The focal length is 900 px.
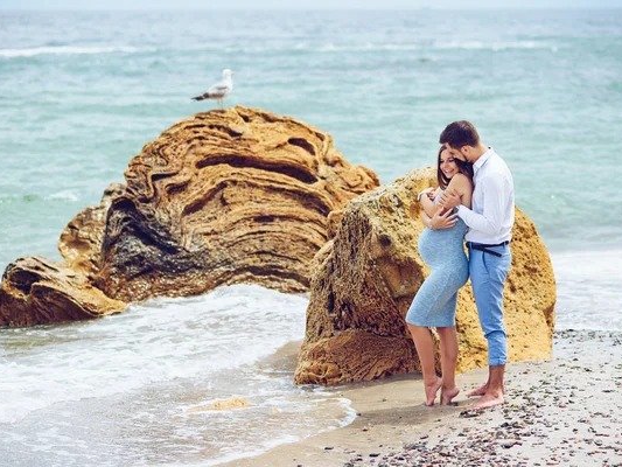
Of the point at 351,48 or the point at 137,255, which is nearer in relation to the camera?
the point at 137,255

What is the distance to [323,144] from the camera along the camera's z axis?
11.2 metres

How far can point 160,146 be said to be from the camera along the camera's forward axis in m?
10.6

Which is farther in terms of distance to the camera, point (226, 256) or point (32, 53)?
point (32, 53)

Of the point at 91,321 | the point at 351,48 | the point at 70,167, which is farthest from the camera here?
the point at 351,48

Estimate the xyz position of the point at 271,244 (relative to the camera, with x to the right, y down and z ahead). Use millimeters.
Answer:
(-463, 129, 10537)

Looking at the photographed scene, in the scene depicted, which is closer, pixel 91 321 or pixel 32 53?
pixel 91 321

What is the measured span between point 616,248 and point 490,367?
839 cm

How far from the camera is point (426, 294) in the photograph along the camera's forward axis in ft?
18.6

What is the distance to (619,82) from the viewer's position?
35.2m

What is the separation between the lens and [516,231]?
23.0ft

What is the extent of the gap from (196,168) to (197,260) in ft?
3.66

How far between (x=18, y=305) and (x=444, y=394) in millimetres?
5232

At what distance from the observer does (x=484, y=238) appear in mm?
5491

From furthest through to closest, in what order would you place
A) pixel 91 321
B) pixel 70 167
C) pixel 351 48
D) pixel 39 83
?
pixel 351 48, pixel 39 83, pixel 70 167, pixel 91 321

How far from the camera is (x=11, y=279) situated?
940cm

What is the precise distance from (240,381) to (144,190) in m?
3.74

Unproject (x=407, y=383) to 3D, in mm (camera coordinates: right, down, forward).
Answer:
(702, 1087, 6559)

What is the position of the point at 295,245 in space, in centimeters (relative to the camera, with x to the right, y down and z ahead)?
(-18, 14, 1055)

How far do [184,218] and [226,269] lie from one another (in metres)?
0.76

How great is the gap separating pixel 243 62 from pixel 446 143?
4201cm

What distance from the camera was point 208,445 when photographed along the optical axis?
18.3ft

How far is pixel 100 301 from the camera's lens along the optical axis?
9.57m
